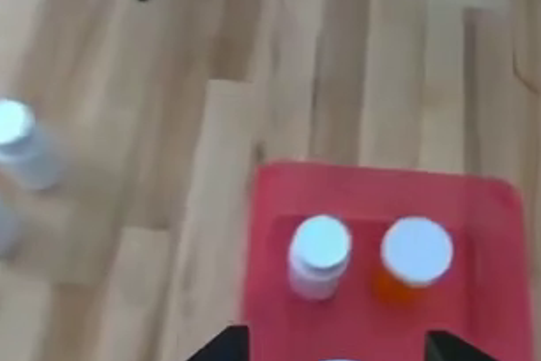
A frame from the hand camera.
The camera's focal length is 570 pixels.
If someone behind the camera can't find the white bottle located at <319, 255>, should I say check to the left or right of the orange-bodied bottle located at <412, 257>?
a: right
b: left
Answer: b
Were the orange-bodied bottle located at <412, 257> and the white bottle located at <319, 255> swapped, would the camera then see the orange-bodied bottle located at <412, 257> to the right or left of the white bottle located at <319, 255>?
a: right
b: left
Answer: b
